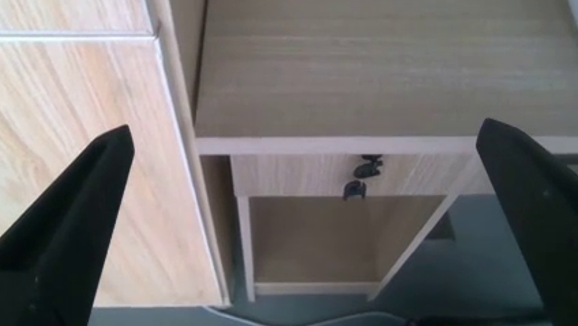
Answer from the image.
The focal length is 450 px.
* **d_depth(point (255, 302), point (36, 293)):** 0.96 m.
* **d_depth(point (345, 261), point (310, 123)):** 0.55 m.
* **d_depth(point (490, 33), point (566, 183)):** 0.41 m.
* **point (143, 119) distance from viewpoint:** 0.40 m.
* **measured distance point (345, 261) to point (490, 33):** 0.59 m.
